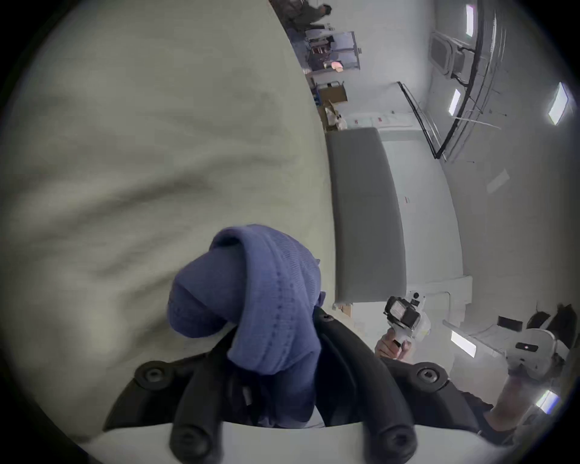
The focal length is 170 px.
Camera-to-pixel (330,100) range? Tell me briefly. Depth: 13.8 feet.
What is the depth value of pixel (337,155)? Tell me briefly. Roughly 4.4 feet from the viewpoint.
Could you figure out which of pixel (329,154) and pixel (251,135) is farther away? Answer in a sentence. Pixel (329,154) lies farther out.
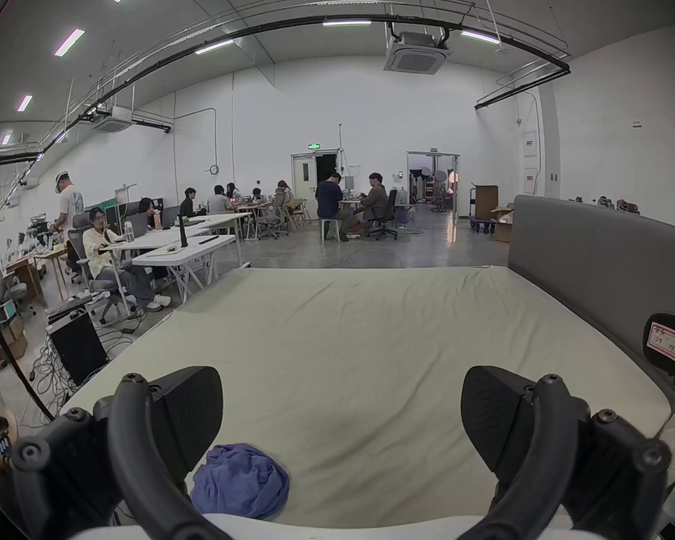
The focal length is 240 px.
Camera-to-pixel (352,127) range? Tell me briefly. Depth: 20.2 feet.
What is the depth value of pixel (497,178)? Tell me briefly. Roughly 20.4 feet from the viewpoint.
Could you figure out which of pixel (363,399) and pixel (304,172) is farther away? Answer in a sentence. Pixel (304,172) lies farther out.
